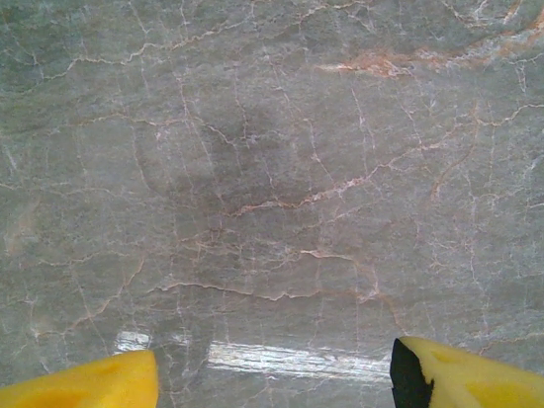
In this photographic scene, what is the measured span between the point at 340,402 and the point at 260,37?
0.172 metres

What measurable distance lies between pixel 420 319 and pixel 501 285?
0.042m

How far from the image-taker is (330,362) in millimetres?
184

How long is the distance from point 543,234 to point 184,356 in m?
0.177

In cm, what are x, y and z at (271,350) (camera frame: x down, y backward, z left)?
(6.9, -18.0, 0.0)

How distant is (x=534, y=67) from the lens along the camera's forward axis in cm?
16.7

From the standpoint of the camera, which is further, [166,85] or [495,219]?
[495,219]

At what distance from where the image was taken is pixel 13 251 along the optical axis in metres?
0.162

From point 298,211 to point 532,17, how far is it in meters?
0.126

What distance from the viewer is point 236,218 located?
0.168 metres

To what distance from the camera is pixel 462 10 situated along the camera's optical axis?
0.160 metres

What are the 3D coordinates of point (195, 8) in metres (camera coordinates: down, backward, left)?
(-0.076, -0.152, 0.030)

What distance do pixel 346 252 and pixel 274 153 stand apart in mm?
55

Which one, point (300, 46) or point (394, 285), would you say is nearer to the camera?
point (300, 46)

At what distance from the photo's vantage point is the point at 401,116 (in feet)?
0.545

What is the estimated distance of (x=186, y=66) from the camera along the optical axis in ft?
0.509

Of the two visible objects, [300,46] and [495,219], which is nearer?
[300,46]

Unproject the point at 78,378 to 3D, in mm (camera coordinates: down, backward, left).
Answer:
(34, -73, 37)

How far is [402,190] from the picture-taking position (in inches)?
6.77

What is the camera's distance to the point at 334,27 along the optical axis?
6.20 inches

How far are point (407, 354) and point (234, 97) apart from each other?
0.382 ft
